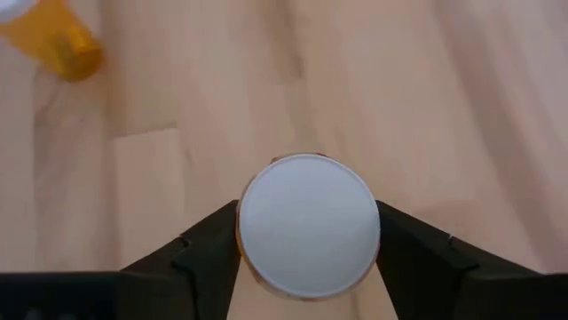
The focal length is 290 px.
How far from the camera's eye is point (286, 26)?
0.21 meters

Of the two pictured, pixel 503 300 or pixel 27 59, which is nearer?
pixel 503 300

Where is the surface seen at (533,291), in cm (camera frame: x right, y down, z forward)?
(3.9, 2.0, 4.5)

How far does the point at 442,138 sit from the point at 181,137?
0.17 m

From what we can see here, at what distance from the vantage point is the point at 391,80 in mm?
203

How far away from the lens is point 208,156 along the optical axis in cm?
18.6

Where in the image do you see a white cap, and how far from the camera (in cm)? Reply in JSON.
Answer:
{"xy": [308, 225], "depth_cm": 9.1}

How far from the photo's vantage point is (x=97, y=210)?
0.17 metres

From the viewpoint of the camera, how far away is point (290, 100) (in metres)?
0.20

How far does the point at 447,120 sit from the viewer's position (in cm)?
19.7

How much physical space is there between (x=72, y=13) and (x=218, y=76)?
9.7cm

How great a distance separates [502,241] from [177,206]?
203mm

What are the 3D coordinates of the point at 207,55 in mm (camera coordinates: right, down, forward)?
(-52, -75, 203)

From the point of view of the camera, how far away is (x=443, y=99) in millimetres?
201

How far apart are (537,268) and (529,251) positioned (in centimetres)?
1.1

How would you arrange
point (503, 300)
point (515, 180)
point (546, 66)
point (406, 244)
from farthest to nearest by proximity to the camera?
point (546, 66)
point (515, 180)
point (406, 244)
point (503, 300)

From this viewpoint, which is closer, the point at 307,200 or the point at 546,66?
the point at 307,200

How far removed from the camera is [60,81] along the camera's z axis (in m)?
0.19
